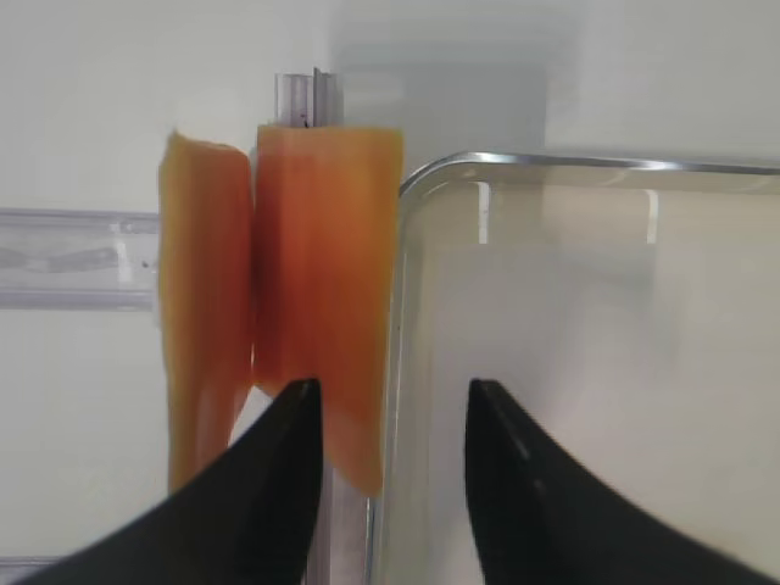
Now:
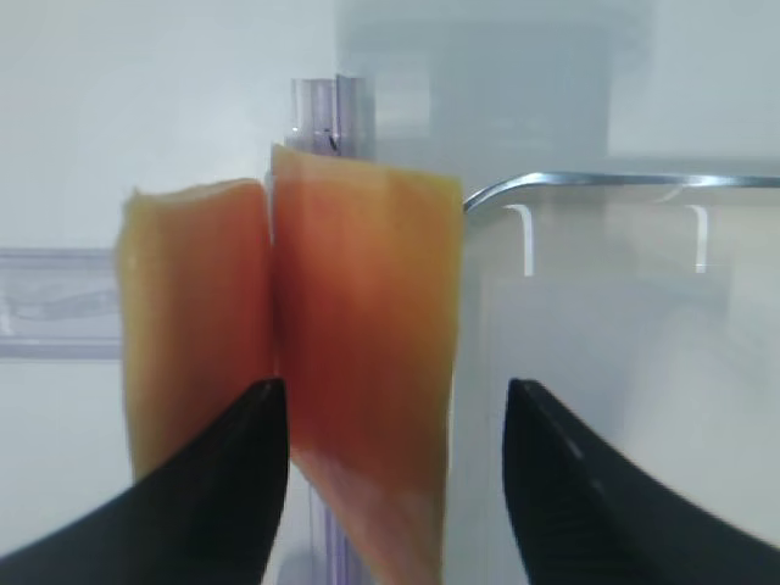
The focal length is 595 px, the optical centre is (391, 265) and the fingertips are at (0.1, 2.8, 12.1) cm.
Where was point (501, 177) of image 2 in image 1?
[446, 155]
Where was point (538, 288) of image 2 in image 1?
[480, 254]
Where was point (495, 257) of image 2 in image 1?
[440, 228]
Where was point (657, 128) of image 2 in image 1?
[588, 126]
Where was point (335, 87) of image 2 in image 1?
[312, 81]
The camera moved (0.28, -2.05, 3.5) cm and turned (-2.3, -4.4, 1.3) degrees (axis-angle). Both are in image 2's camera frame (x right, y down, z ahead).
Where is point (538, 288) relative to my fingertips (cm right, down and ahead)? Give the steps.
In image 1: (480, 254)
Lens distortion: small
Corrected for the turn = (480, 254) rotated by (2.3, 4.4, -1.3) degrees = (527, 227)
Parallax in y = 227 - 288 = -61 px
Pixels from centre = 227 - 265 = -38 px
Depth = (focal length × move down - pixels from centre × move ahead) / parallax = (595 × (-2.05) - (-38) × 3.5) / (-61) = (-1219.75 - (-133)) / (-61) = -1086.75 / (-61) = 17.8 cm
Right of the camera = (x - centre x) × depth / focal length = (538 - 391) × 17.8 / 595 = 4.4 cm
Down from the camera = (y - centre y) × depth / focal length = (288 - 265) × 17.8 / 595 = 0.7 cm
From the fingertips = (right, down, depth) - fingertips = (4.4, 0.7, 17.8) - (0.1, 2.8, 12.1) = (4.3, -2.1, 5.7) cm
Is that point where the fingertips would close? no
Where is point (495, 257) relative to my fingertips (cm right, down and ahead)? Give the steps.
In image 1: (440, 228)
Lens distortion: small
Corrected for the turn = (440, 228) rotated by (2.3, 4.4, -1.3) degrees = (485, 202)
Parallax in y = 202 - 257 = -55 px
Pixels from centre = 202 - 265 = -63 px
Depth = (focal length × move down - pixels from centre × move ahead) / parallax = (595 × (-2.05) - (-63) × 3.5) / (-55) = (-1219.75 - (-220.5)) / (-55) = -999.25 / (-55) = 18.2 cm
Right of the camera = (x - centre x) × depth / focal length = (495 - 391) × 18.2 / 595 = 3.2 cm
Down from the camera = (y - centre y) × depth / focal length = (257 - 265) × 18.2 / 595 = -0.2 cm
From the fingertips = (right, down, depth) - fingertips = (3.2, -0.2, 18.2) - (0.1, 2.8, 12.1) = (3.1, -3.0, 6.1) cm
Is that point where the fingertips would close? no
